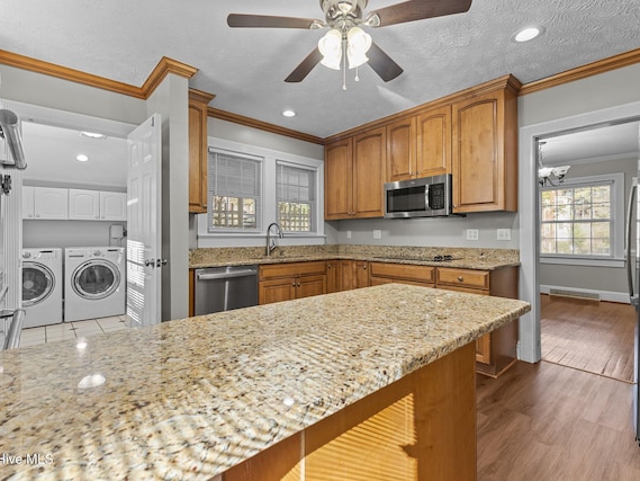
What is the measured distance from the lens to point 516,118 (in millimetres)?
3175

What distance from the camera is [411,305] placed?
3.41 feet

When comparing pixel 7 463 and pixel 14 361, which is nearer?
pixel 7 463

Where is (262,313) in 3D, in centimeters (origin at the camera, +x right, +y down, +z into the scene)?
(-16, 21, 95)

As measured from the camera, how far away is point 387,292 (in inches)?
50.2

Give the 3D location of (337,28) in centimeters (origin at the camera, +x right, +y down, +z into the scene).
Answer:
(9, -110, 175)

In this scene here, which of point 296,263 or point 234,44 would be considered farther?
point 296,263

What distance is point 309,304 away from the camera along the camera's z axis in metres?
1.06

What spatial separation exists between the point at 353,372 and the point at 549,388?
9.10ft

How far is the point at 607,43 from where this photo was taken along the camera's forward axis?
2432mm

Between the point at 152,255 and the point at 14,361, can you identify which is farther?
the point at 152,255

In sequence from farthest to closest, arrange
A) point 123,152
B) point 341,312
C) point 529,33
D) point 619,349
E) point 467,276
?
1. point 123,152
2. point 619,349
3. point 467,276
4. point 529,33
5. point 341,312

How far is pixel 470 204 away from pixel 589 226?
13.7 ft

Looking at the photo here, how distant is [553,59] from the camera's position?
264 cm

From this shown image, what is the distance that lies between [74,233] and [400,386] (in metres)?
6.48

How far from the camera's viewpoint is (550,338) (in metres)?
3.73

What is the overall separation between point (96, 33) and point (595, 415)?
4.10 m

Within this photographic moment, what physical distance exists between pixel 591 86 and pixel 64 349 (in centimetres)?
376

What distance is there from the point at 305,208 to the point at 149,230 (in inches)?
94.8

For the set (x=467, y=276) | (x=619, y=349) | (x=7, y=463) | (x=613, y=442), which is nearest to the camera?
(x=7, y=463)

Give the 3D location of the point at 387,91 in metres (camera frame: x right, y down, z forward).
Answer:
(0.63, -1.40, 3.19)

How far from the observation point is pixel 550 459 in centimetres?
179

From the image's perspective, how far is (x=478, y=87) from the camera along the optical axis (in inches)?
121
